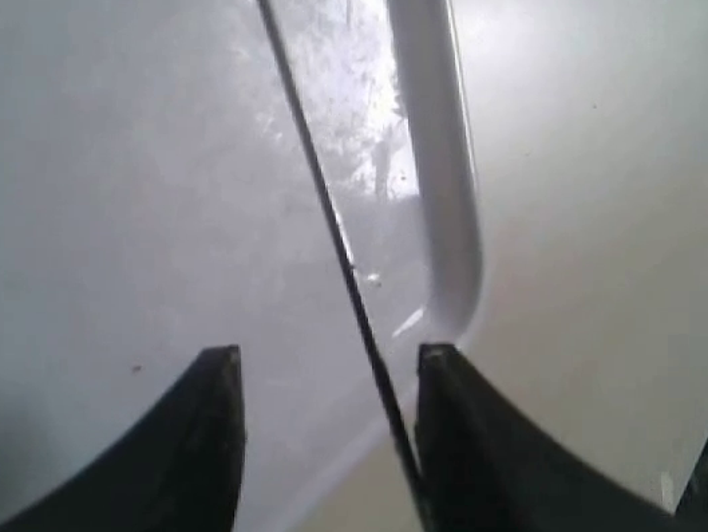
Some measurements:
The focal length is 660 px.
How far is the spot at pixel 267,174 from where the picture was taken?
155 millimeters.

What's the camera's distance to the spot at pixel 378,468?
202 millimeters.

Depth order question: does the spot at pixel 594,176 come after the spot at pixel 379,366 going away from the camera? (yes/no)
Yes.

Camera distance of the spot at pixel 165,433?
87 millimeters.

